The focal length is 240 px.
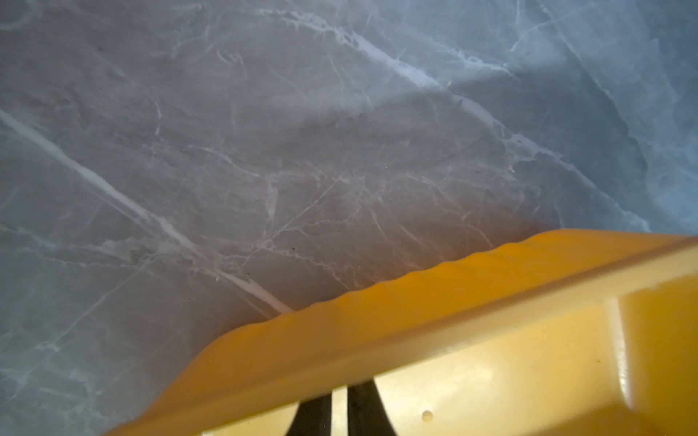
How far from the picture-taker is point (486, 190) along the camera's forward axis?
12.2 centimetres

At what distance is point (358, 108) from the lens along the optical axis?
115mm

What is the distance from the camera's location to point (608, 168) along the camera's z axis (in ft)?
0.410

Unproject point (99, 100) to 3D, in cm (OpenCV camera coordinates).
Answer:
(-10.6, -4.6, 10.7)

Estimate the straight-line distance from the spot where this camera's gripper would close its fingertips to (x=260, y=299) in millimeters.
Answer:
47

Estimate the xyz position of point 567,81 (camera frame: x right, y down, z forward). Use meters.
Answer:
(0.111, -0.060, 0.120)

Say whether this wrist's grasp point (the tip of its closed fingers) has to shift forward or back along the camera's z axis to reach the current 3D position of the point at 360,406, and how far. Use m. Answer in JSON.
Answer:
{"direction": "back", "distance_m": 0.031}

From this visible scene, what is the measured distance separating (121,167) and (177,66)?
0.049 metres

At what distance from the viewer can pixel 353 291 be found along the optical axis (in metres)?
0.120

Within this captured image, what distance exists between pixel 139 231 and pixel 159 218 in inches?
0.42

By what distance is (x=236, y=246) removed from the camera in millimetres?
116

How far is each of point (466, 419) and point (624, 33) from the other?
0.646 ft

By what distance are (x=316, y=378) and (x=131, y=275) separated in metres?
0.104

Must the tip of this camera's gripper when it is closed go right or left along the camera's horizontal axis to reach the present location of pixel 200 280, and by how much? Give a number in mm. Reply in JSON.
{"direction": "left", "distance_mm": 66}

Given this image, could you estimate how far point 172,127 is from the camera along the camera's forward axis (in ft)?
0.361

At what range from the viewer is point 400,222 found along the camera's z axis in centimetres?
12.0

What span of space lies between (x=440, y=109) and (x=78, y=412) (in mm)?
221

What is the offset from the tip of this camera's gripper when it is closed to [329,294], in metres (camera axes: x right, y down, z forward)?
(-0.005, -0.013, 0.026)

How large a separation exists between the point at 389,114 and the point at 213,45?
84mm

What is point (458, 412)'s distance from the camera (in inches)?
4.95

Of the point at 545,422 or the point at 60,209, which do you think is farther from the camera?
the point at 545,422

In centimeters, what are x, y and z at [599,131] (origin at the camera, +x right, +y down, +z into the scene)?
(13.0, -3.8, 12.3)

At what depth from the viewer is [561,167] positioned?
0.123 m
